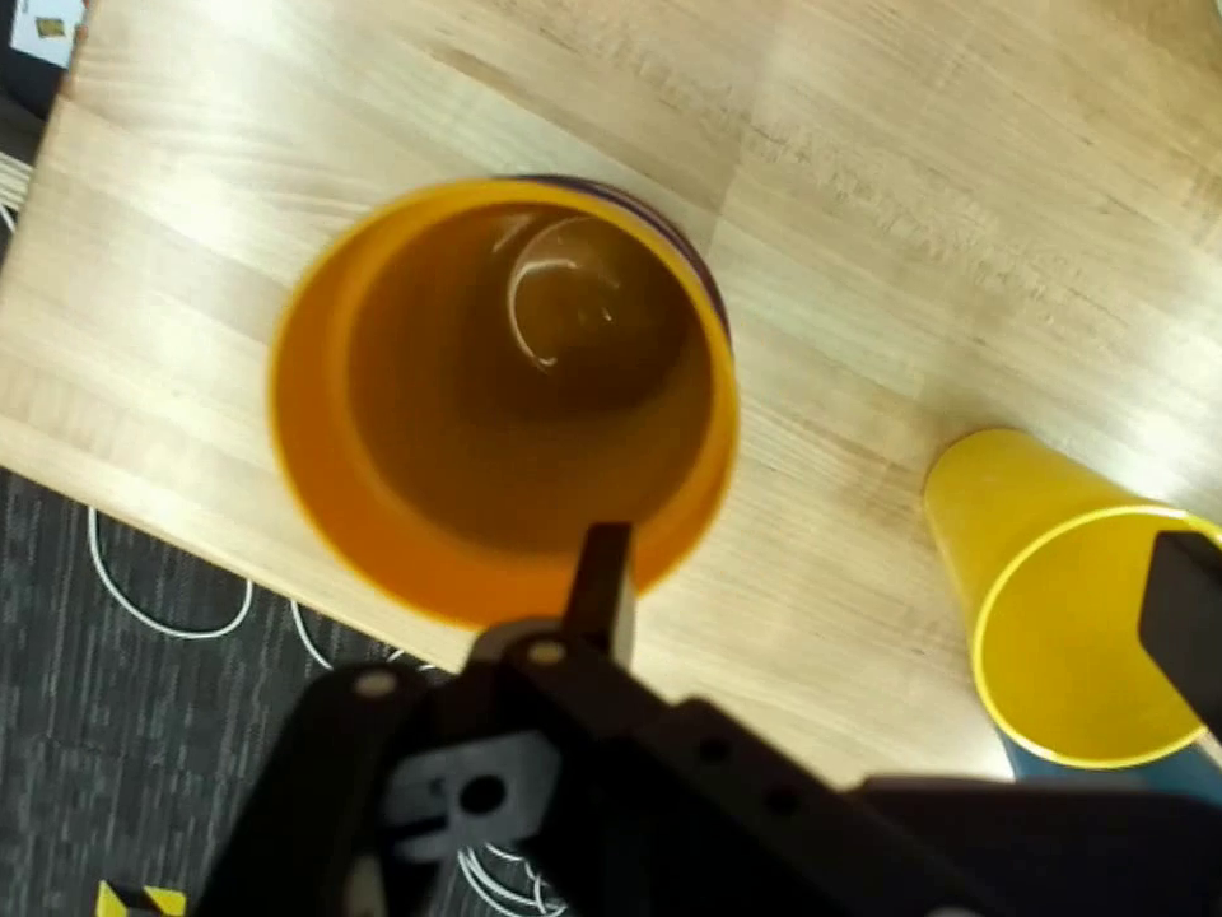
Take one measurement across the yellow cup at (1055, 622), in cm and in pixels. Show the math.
Actual span ≈ 8.1 cm
Edges: (1003, 731), (1120, 488)
Span in pixels = sqrt((1120 - 1003)^2 + (731 - 488)^2) = 270 px
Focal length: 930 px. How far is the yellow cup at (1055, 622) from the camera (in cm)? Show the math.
Depth = focal length * actual span / span in pixels = 930 * 8.1 / 270 = 27.9 cm
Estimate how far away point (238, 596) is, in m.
1.489
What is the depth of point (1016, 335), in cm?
37.8
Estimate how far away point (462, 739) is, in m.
0.108
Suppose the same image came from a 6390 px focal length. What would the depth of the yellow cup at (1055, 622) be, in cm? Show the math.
Depth = focal length * actual span / span in pixels = 6390 * 8.1 / 270 = 191.7 cm
